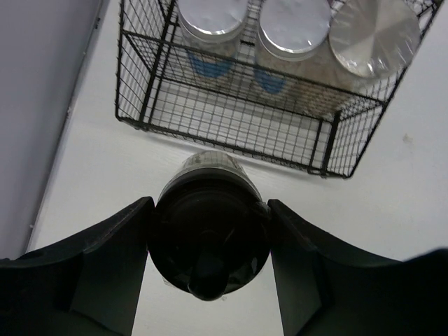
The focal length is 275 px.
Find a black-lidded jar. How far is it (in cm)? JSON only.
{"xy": [209, 234], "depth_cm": 11.6}
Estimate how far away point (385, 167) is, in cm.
40.0
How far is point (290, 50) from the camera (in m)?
0.22
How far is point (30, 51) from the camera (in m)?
0.35
